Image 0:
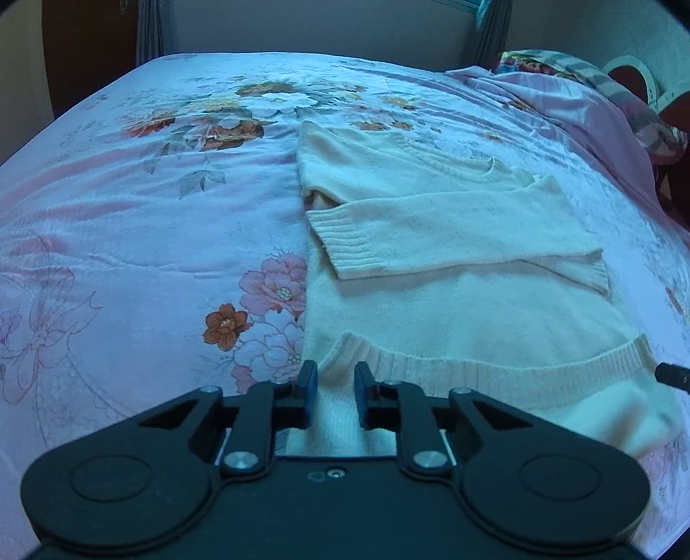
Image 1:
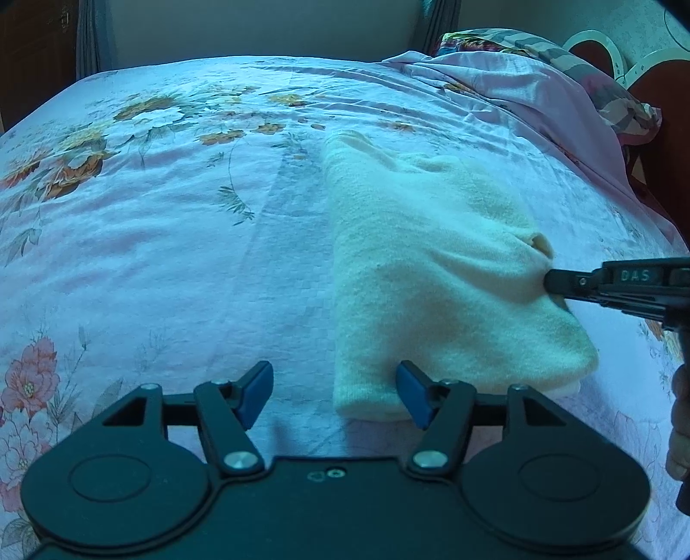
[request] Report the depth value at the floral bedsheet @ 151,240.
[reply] 22.3 centimetres.
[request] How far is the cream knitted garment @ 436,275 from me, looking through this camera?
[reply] 17.9 centimetres.
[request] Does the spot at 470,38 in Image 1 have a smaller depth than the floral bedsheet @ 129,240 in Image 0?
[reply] No.
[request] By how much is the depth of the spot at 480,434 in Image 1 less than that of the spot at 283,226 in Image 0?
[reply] 11.3 centimetres.
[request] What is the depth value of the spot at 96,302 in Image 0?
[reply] 19.2 centimetres.
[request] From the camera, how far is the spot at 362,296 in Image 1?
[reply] 17.0 centimetres.
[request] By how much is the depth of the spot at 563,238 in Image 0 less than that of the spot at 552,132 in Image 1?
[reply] 23.8 centimetres.
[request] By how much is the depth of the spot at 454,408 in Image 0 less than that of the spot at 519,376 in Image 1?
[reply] 6.6 centimetres.
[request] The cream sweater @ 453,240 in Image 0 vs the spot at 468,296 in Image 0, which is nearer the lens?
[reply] The spot at 468,296 in Image 0.
